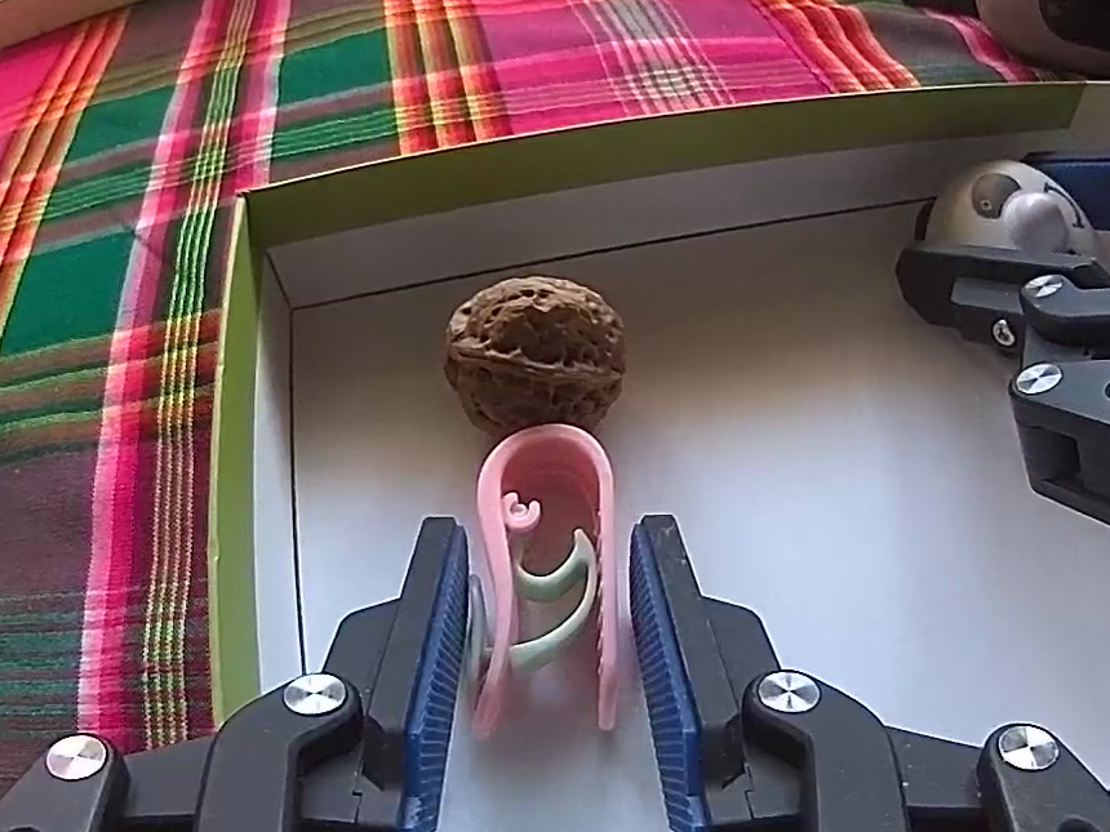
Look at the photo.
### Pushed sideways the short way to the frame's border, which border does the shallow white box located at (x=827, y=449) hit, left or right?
Right.

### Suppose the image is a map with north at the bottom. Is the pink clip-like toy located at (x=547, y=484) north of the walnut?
Yes.

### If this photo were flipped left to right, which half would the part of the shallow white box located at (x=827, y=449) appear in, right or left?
Left.

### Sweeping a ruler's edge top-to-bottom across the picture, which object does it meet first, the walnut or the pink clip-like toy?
The walnut.

